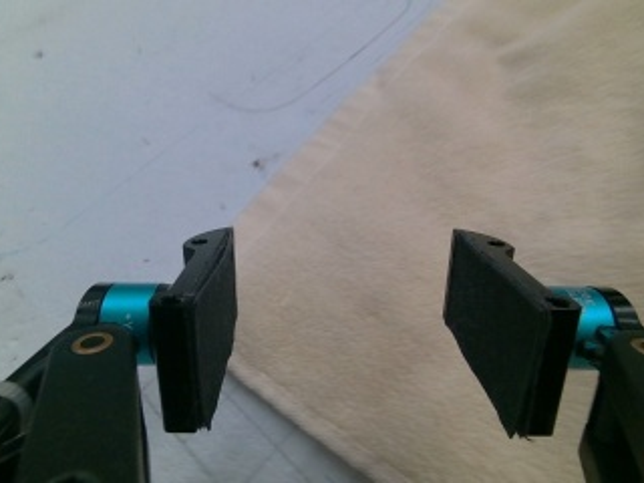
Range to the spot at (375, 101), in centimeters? 21.9 centimeters
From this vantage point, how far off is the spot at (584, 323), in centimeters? 7.8 centimeters
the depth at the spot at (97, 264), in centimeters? 17.3 centimeters
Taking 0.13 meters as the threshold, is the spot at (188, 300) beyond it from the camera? no
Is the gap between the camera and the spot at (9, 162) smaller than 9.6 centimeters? no
